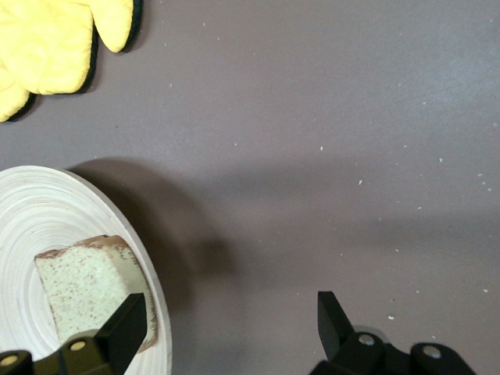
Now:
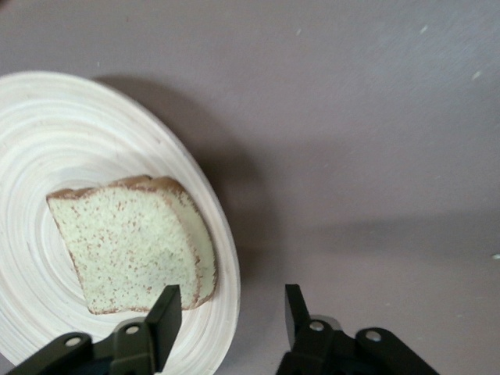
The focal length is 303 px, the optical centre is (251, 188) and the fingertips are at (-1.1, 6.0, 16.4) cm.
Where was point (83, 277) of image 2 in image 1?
[59, 328]
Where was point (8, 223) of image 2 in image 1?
[4, 280]
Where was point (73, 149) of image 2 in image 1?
[54, 220]
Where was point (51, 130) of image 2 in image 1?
[39, 206]
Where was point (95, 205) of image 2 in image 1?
[66, 262]
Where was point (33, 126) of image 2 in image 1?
[27, 203]
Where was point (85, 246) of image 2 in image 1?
[60, 299]
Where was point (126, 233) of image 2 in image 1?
[87, 285]
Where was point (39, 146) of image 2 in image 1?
[32, 218]
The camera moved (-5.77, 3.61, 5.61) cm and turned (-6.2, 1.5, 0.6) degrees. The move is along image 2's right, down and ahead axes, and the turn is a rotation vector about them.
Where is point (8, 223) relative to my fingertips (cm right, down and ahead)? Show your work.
Same point in image 1: (4, 280)
Lens distortion: small
With the camera's turn undone = (4, 280) rotated by (6.2, -1.5, -0.6) degrees = (-2, 249)
Shift in y = 249 − 223 = 26 px
Pixels from centre = 249 − 188 = 61 px
Depth = (focal length × move down − pixels from centre × move ahead) / shift = (303 × 3.61 − 61 × 5.61) / 26 = (1093.83 − 342.21) / 26 = 751.62 / 26 = 28.9 cm
Right of the camera ≈ -23.5 cm
Down from the camera ≈ 3.3 cm
Offset = (right, down, depth) − fingertips = (-23.5, 3.3, 28.9) − (-1.1, 6.0, 16.4) = (-22.4, -2.7, 12.5) cm
Is that point where the fingertips would close? no
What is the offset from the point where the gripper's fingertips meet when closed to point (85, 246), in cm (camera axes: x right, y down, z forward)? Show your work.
Same point in image 1: (60, 299)
Lens distortion: small
With the camera's turn undone = (60, 299) rotated by (6.2, -1.5, -0.6) degrees = (56, 267)
Shift in x = 56 − 85 = -29 px
Pixels from centre = 56 − 251 = -195 px
Depth = (focal length × move right − pixels from centre × move ahead) / shift = (303 × (-5.77) − (-195) × 5.61) / (-29) = (-1748.31 − (-1093.95)) / (-29) = -654.36 / (-29) = 22.6 cm
Right of the camera = (x − centre x) × depth / focal length = (85 − 251) × 22.6 / 303 = -12.4 cm
Down from the camera = (y − centre y) × depth / focal length = (246 − 188) × 22.6 / 303 = 4.3 cm
Offset = (right, down, depth) − fingertips = (-12.4, 4.3, 22.6) − (-1.1, 6.0, 16.4) = (-11.3, -1.7, 6.2) cm
Is that point where the fingertips would close? no
